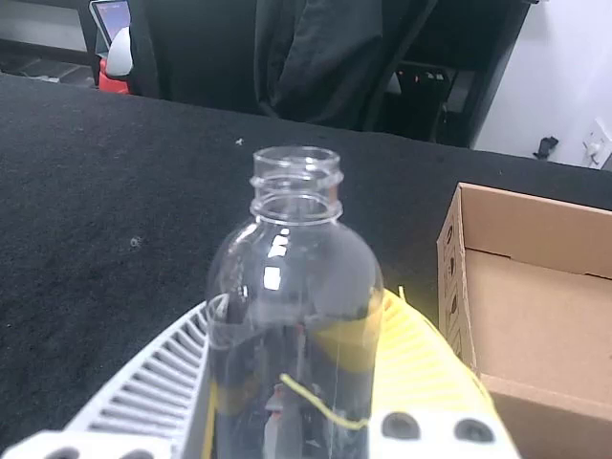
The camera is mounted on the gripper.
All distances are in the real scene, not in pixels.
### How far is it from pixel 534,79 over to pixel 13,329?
176 centimetres.

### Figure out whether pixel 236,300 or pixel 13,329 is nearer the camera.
Pixel 236,300.

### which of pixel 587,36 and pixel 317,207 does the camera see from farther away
Pixel 587,36.

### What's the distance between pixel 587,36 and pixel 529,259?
138 centimetres.

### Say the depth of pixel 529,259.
39 centimetres.

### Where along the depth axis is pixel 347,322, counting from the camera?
9 centimetres.

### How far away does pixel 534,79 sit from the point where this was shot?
158 centimetres.

